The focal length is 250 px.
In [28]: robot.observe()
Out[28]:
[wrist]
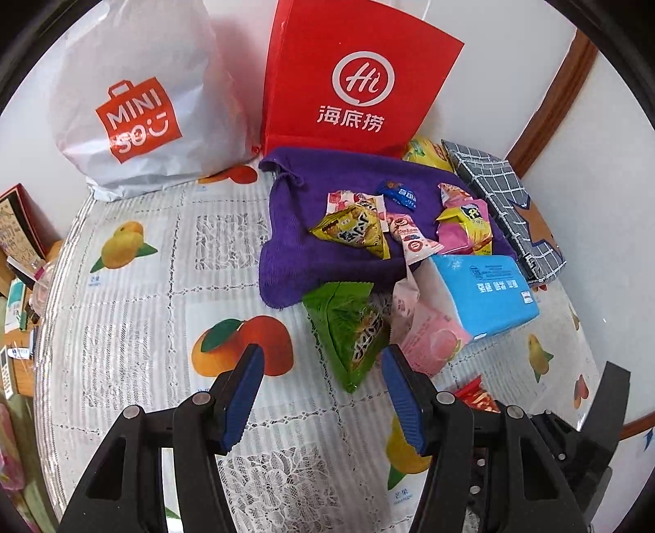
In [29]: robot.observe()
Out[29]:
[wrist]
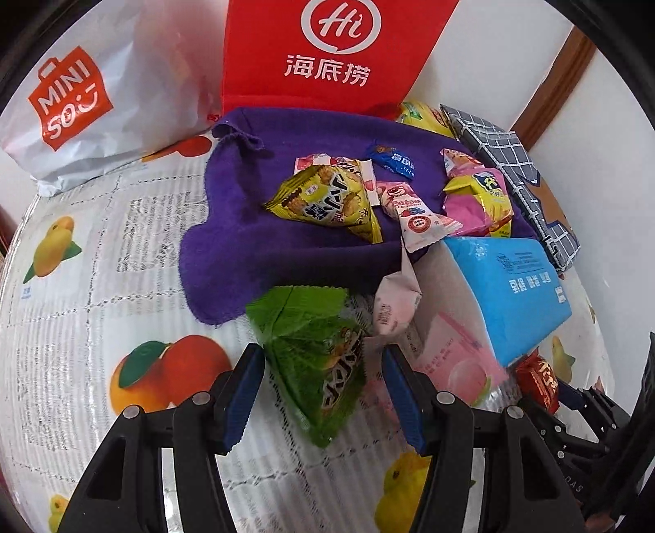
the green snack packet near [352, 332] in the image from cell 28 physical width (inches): 2
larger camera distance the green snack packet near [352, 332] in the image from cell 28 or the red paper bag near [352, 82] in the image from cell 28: red paper bag
